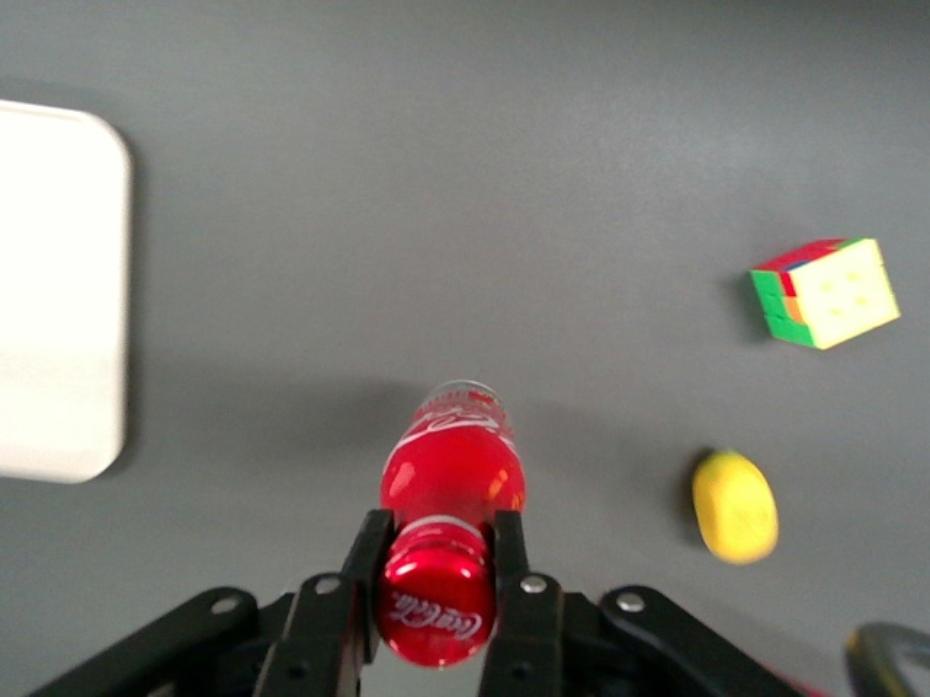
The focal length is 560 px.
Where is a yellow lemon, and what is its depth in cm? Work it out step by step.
Location: (734, 506)
Endpoints: (721, 450), (749, 563)
Size in the image = sqrt((749 - 721)^2 + (563 - 450)^2) = 116 px
Real size ≈ 7.9 cm
Depth = focal length * real size / size in the image = 560 * 7.9 / 116 = 38.1 cm
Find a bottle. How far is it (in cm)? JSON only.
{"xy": [448, 479], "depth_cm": 16.5}
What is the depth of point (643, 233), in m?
0.397
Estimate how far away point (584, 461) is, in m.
0.421
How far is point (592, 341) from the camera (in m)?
0.408
